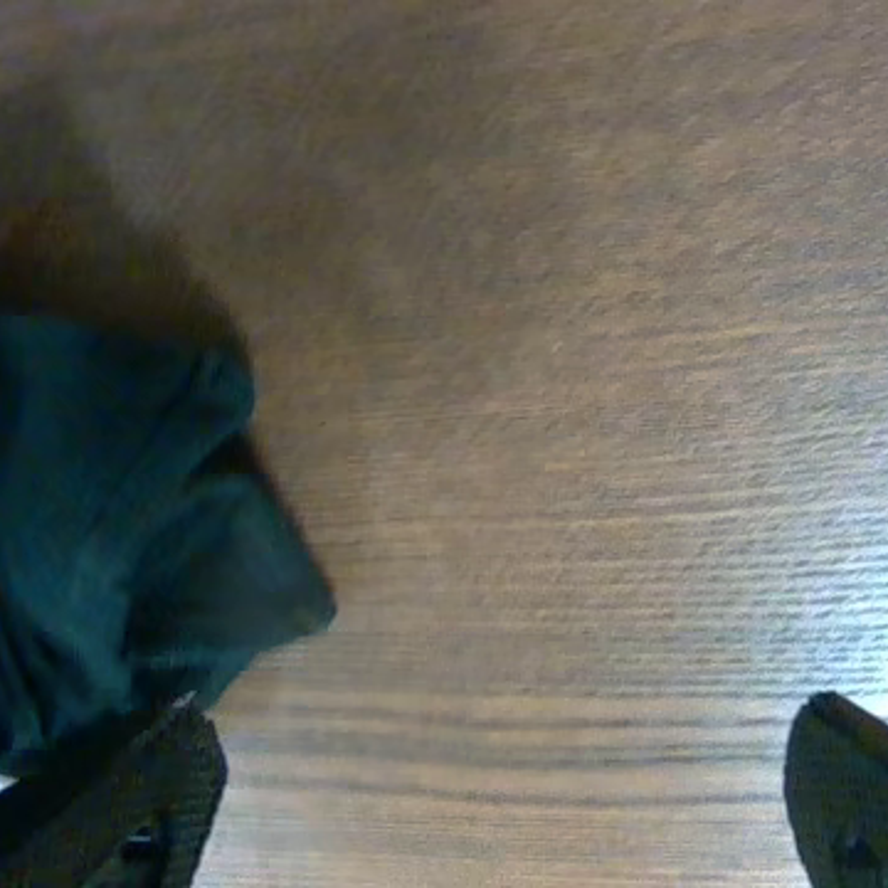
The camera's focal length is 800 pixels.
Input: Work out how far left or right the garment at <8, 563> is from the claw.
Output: left: 10.1 cm
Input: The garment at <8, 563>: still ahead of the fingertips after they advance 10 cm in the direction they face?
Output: no
